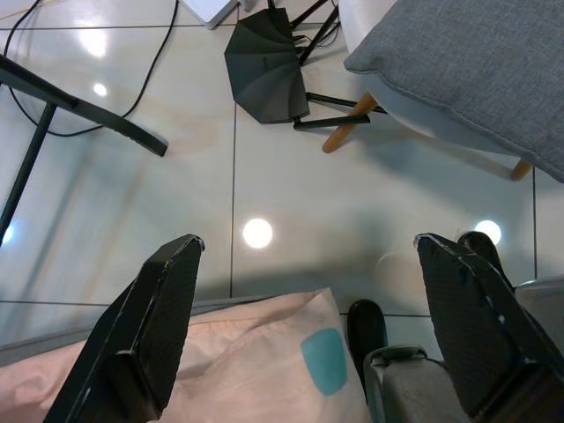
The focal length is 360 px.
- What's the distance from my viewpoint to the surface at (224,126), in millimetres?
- The camera is 799 millimetres from the surface at (224,126).
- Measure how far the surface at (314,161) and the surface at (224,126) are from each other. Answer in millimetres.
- 216 millimetres or so.
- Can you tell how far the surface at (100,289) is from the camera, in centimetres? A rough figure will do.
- Its depth is about 77 centimetres.
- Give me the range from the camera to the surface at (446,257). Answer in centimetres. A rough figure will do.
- 9 centimetres.
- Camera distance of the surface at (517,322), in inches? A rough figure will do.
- Looks like 3 inches.
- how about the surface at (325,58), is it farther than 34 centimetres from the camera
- yes
